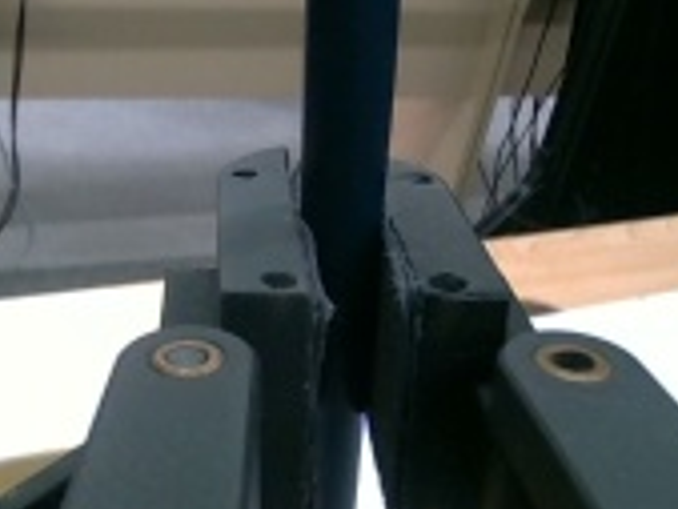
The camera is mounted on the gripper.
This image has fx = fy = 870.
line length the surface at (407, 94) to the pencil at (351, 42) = 1798 millimetres
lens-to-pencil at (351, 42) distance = 88 millimetres
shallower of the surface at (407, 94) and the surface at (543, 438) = the surface at (543, 438)
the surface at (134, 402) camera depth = 68 millimetres
